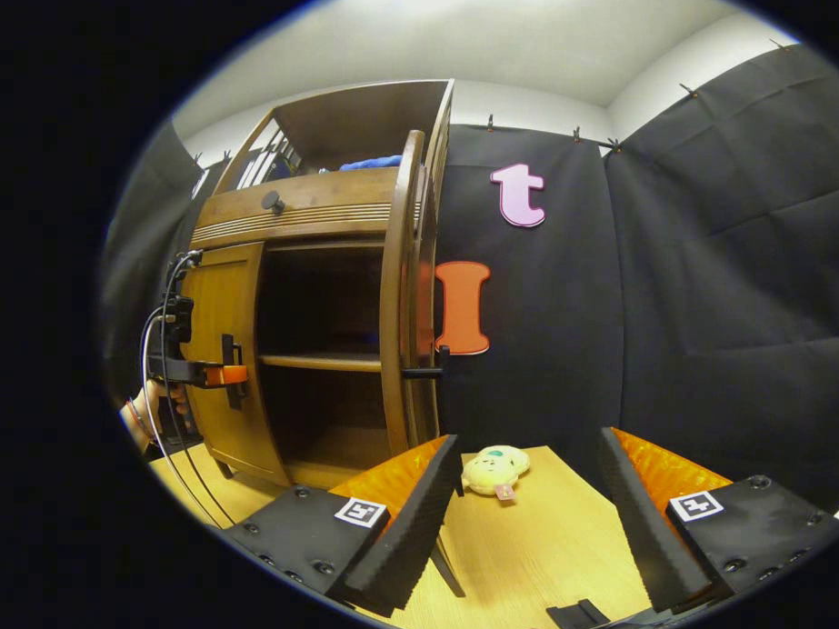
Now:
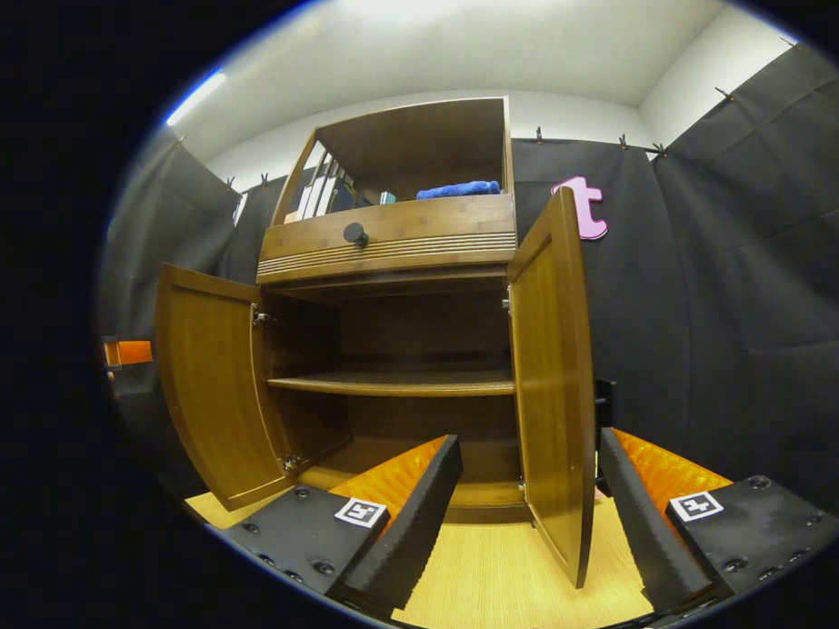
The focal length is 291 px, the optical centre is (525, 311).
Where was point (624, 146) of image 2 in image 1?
[577, 139]
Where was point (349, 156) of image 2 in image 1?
[299, 134]
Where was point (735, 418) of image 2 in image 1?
[671, 421]
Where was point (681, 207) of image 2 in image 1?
[626, 201]
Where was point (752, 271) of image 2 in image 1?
[694, 267]
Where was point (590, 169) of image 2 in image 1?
[536, 158]
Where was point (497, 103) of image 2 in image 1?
[440, 85]
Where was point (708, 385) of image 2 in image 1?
[642, 385]
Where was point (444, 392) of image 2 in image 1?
[332, 366]
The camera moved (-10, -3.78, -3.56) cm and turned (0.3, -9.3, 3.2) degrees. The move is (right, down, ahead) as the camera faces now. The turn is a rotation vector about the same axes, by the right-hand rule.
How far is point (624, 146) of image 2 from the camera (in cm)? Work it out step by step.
Same point in image 1: (577, 139)
Lens distortion: too large to triangulate
Estimated depth ~ 116.7 cm
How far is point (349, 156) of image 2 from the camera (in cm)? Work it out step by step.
Same point in image 1: (299, 134)
Lens distortion: too large to triangulate
Estimated depth ~ 73.6 cm
